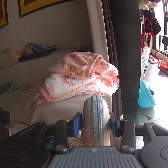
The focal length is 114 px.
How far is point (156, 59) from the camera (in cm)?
254.2
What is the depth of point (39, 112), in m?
0.41
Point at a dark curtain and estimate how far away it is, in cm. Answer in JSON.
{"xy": [113, 46], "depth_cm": 67.5}
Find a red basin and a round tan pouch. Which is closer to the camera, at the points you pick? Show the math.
Red basin: pixel (165, 65), depth ≈ 193.4 cm
Round tan pouch: pixel (95, 118), depth ≈ 11.3 cm
Compare the depths: 11.3 < 193.4
Answer: round tan pouch
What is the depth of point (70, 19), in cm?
94.5
